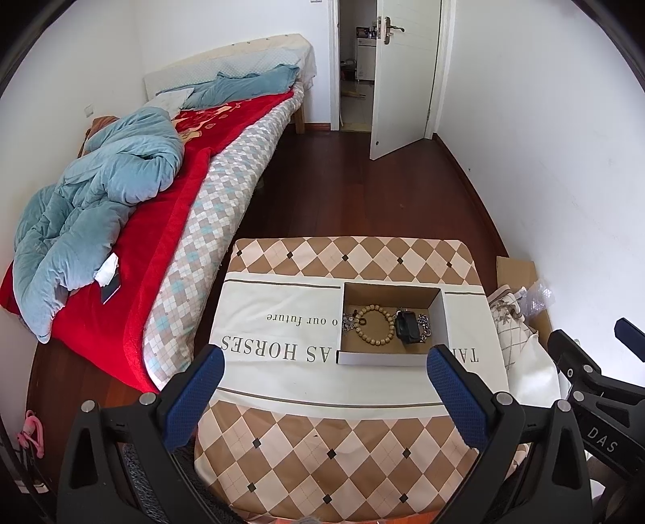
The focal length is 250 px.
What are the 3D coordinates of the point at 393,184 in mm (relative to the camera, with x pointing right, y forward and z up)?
(435, 1441, 556)

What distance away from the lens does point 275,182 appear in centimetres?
147.8

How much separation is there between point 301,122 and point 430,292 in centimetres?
200.1

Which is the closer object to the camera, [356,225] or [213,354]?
[213,354]

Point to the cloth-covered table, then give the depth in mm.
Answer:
[282, 322], 447 mm

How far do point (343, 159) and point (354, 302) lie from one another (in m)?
1.458

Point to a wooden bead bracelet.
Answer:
[374, 324]

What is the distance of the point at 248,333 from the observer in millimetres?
433

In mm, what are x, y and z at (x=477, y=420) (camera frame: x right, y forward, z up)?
(52, 61, -50)

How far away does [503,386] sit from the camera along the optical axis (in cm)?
34.6

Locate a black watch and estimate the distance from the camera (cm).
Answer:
(406, 331), 38.1 cm

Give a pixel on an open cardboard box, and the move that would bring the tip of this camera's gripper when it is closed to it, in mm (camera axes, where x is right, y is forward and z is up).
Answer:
(437, 322), offset (199, 264, -50)

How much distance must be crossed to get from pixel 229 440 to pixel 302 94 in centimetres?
187.5

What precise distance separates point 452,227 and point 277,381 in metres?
1.224

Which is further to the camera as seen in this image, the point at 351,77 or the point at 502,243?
the point at 351,77

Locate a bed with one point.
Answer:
(121, 225)

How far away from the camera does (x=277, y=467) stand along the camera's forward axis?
11.60 inches

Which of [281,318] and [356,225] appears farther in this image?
[356,225]

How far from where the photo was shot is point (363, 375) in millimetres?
385

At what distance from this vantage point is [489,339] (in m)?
0.407

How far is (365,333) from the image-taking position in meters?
0.429

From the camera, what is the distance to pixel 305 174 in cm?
152.2
